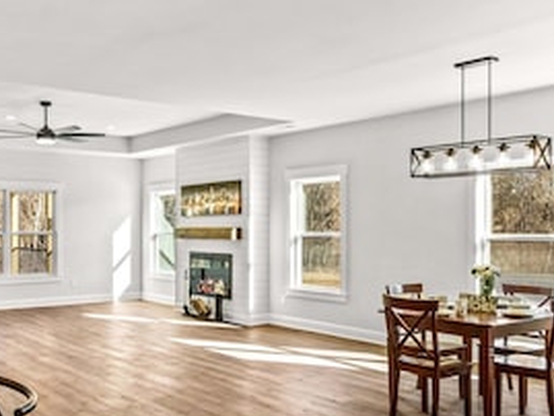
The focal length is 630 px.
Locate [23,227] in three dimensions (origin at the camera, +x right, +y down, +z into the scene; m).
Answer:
(-4.22, 0.32, 9.94)

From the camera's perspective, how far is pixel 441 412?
4905mm

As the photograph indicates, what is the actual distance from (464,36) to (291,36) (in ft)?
3.78

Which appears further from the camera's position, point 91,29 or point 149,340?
point 149,340

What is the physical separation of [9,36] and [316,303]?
18.1 ft

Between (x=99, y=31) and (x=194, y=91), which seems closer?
(x=99, y=31)

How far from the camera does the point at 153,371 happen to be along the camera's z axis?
5.84m

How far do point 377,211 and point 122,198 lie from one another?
5.27 m

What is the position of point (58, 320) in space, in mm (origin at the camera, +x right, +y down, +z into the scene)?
(-3168, 1627, 8700)

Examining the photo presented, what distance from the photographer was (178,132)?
9.51 m

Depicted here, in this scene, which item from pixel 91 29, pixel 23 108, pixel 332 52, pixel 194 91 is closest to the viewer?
pixel 91 29

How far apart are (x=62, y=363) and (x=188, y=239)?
402 cm

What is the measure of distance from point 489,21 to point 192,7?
1.87 metres

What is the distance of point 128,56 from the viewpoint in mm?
4675

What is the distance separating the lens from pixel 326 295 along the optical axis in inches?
325

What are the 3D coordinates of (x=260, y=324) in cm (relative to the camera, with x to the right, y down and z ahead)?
(-27, 163, 885)

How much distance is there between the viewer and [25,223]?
9980 mm

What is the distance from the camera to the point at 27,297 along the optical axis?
9.89 metres

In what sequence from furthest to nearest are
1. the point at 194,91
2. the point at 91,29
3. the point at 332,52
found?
the point at 194,91 > the point at 332,52 > the point at 91,29

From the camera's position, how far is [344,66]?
206 inches

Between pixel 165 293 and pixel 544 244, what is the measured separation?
21.3 feet

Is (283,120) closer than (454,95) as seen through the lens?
No

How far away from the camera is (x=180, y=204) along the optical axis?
9.95m
